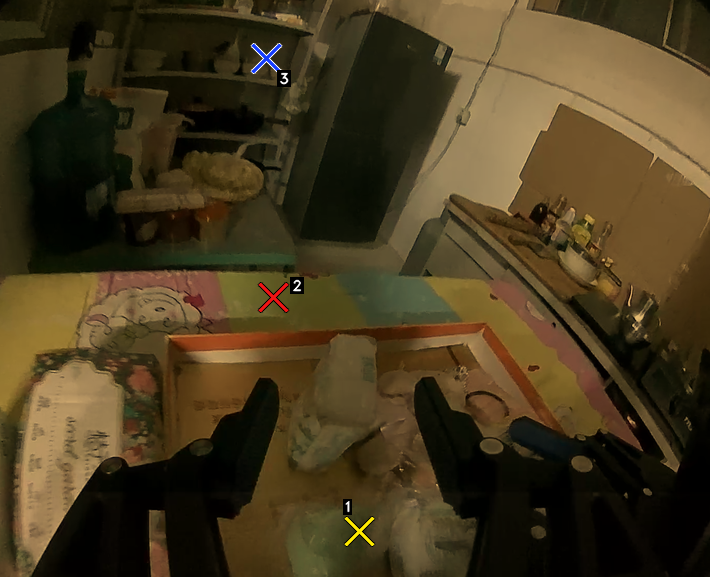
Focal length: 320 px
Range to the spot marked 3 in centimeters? ~135.0 cm
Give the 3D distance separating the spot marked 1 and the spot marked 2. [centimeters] ~22.2 cm
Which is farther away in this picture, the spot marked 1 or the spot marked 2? The spot marked 2
